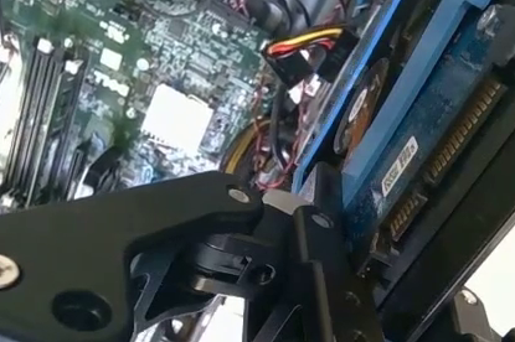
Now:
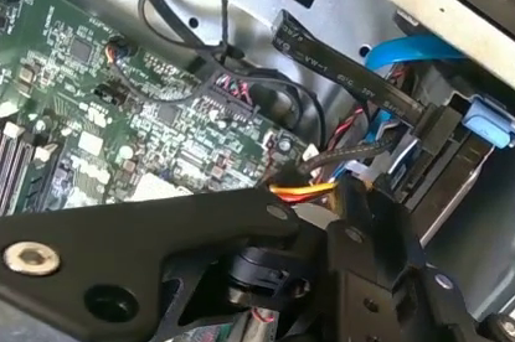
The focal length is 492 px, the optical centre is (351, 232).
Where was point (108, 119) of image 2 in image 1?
[125, 36]
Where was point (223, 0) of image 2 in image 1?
out of view
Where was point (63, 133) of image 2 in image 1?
[87, 50]
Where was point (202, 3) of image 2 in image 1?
out of view
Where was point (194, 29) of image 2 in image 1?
out of view
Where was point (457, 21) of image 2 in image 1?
out of view
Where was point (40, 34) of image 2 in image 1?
out of view
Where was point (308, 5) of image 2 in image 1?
out of view
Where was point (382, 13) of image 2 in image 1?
out of view
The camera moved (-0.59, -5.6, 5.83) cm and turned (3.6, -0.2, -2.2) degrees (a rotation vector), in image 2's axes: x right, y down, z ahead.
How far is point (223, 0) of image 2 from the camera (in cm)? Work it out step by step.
In image 1: out of view, so can't triangulate
Depth by eye ≈ 27.4 cm
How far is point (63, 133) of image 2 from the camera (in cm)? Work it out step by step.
In image 1: (87, 50)
Lens distortion: small
With the camera's turn undone = (87, 50) rotated by (-3.6, 0.2, 2.2) degrees = (101, 75)
Parallax in y = 75 - 133 = -58 px
Pixels from centre = 75 - 232 = -157 px
Depth = (focal length * move down - pixels from centre * move ahead) / parallax = (492 * (-5.6) - (-157) * 5.83) / (-58) = (-2755.2 - (-915.31)) / (-58) = -1839.89 / (-58) = 31.7 cm
